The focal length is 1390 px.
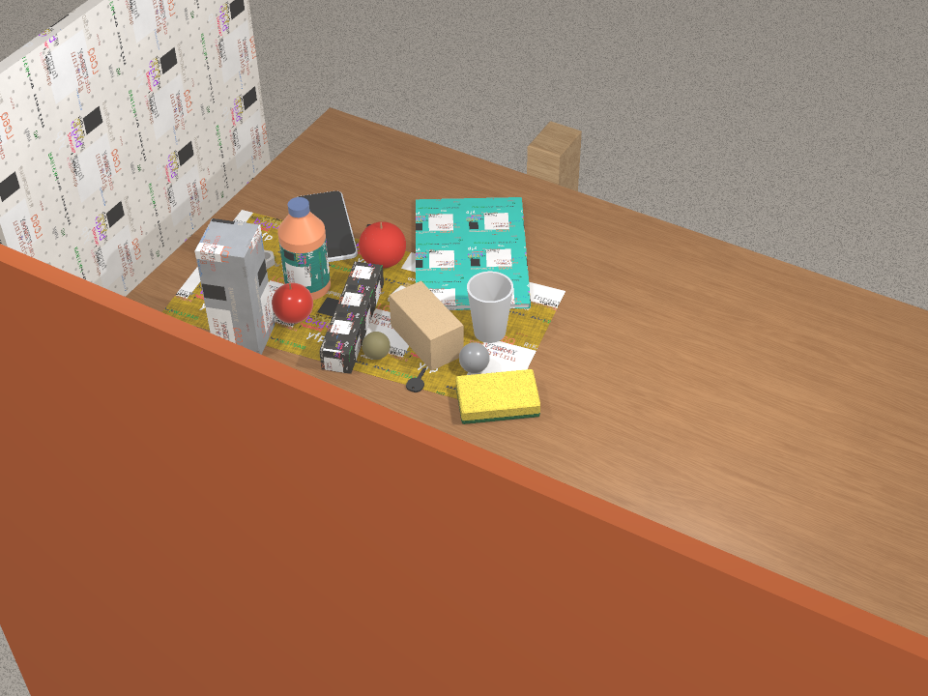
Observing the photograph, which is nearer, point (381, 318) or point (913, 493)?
point (913, 493)

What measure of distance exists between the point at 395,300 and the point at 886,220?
2.08 m

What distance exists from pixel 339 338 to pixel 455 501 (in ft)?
2.37

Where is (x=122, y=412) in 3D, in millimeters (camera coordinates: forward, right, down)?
(1471, -361, 68)

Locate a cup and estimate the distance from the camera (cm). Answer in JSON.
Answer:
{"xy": [489, 304], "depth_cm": 192.3}

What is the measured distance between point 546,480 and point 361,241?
3.121 feet

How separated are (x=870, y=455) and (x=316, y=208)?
922 millimetres

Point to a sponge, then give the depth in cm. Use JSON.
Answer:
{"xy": [498, 396], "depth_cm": 188.0}

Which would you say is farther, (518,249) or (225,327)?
(518,249)

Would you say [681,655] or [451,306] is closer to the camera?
[681,655]

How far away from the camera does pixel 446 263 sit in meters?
2.10

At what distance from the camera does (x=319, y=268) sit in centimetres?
202.1

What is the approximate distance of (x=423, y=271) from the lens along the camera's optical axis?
6.835 ft

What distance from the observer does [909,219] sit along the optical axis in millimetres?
3637

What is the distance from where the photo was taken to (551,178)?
11.557 ft

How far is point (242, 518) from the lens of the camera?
1485 millimetres

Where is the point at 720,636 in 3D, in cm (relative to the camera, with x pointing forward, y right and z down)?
(118.1, 21.8, 24.5)

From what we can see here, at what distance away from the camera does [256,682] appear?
5.722 feet

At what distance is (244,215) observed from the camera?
2.19 m
